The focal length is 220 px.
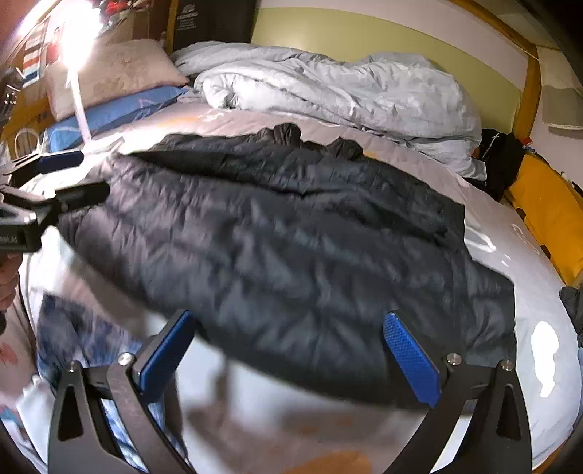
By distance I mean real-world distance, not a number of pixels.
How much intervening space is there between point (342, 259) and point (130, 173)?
262 millimetres

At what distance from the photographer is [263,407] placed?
0.122 meters

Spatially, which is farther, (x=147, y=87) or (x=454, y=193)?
(x=147, y=87)

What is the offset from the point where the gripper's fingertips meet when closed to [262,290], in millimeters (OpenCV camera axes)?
(-17, -11, 2)

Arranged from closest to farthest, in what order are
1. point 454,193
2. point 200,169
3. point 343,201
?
1. point 343,201
2. point 200,169
3. point 454,193

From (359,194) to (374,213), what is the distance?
0.089 ft

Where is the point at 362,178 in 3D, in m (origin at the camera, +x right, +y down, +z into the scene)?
(0.084, -0.079, 0.242)

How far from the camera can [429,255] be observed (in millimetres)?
164

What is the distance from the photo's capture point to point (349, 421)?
4.65 inches

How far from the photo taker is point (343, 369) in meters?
0.111

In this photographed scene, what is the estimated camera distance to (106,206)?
0.578 ft

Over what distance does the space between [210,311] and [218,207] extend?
9.2 centimetres

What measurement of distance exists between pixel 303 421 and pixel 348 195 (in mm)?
212

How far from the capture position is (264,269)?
14.1 centimetres

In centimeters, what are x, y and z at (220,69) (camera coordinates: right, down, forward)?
(-26.0, -66.7, 61.6)

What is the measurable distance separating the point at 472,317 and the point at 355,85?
0.772 metres

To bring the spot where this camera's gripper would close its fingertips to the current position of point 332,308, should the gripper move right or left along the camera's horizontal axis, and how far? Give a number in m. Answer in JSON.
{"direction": "right", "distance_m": 0.024}

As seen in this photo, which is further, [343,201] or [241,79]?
[241,79]

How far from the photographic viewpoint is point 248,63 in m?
0.604

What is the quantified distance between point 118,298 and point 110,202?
10.6cm

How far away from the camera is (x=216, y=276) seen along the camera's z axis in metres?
0.134

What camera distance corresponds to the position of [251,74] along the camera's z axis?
59.1 centimetres

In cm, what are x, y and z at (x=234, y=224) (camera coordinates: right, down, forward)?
(-4.2, -1.7, 16.6)

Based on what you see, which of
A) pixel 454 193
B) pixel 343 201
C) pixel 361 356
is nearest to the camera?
pixel 361 356

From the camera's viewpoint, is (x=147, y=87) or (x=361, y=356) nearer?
(x=361, y=356)

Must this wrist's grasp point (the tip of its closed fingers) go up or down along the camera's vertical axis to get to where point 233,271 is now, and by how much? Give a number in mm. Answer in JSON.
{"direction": "up", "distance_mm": 21}

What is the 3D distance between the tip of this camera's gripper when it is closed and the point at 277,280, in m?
0.020
